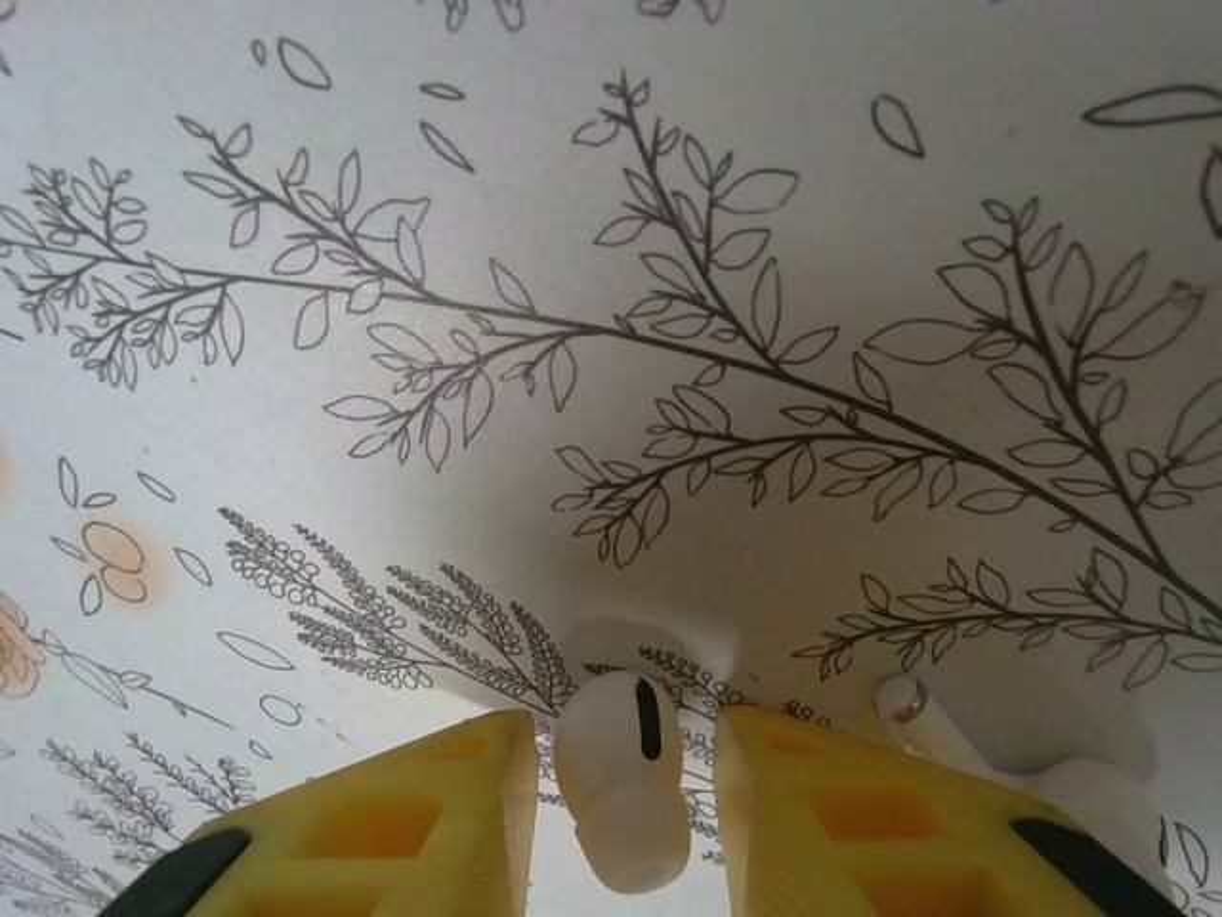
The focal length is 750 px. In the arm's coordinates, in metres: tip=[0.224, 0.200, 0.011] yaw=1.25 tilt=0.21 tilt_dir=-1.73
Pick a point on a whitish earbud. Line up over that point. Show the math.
Whitish earbud: at (627, 788)
Going straight down, the gripper lands at: (626, 742)
Gap right in the picture ≈ 0.002 m
Gap up in the picture ≈ 0.002 m
Picture right, in the arm's axes = (cos(yaw), sin(yaw)) = (cos(1.25), sin(1.25)) = (0.315, 0.949)
Picture up, in the arm's axes = (-sin(yaw), cos(yaw)) = (-0.949, 0.315)
Move = gap right * picture right + gap up * picture up = 0.002 * (0.315, 0.949) + 0.002 * (-0.949, 0.315) = (-0.001, 0.003) m
Goal = tip + move = (0.224, 0.200) + (-0.001, 0.003) = (0.223, 0.203) m
Distance to move = sqrt((-0.001)^2 + 0.003^2) = 0.003 m
Lined up before the move (within 0.02 m)? 0.003 < 0.02, so yes
